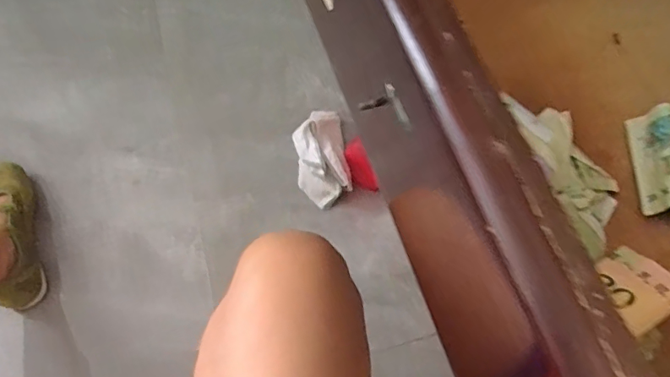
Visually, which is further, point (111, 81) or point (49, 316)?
point (111, 81)

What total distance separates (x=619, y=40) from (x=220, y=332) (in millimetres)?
373

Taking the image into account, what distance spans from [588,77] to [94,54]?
3.197ft

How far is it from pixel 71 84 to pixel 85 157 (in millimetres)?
197

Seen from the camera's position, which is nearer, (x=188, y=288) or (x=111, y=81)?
(x=188, y=288)

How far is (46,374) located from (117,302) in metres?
0.144

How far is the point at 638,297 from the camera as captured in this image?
0.223m

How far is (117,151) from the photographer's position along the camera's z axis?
2.927ft

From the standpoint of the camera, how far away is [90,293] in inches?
29.43

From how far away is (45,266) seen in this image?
759 mm

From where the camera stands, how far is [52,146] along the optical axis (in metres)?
0.888

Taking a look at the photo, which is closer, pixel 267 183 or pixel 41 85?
pixel 267 183

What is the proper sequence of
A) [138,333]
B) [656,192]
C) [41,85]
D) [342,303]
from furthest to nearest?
[41,85] > [138,333] > [342,303] > [656,192]

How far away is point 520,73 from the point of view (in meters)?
0.312

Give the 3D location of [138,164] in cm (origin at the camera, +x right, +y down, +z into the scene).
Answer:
(-34.5, -4.1, 87.7)

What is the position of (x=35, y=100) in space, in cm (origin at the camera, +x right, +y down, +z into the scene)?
(-56.0, -16.3, 93.9)

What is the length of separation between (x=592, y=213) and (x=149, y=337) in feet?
2.251

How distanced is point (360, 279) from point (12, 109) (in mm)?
706

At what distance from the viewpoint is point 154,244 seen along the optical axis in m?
0.828

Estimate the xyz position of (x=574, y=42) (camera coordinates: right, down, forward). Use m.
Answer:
(0.157, -0.095, 0.326)

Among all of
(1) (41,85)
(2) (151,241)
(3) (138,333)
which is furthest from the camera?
(1) (41,85)

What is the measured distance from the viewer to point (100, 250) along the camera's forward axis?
841 millimetres

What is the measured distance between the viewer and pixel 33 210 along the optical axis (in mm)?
774
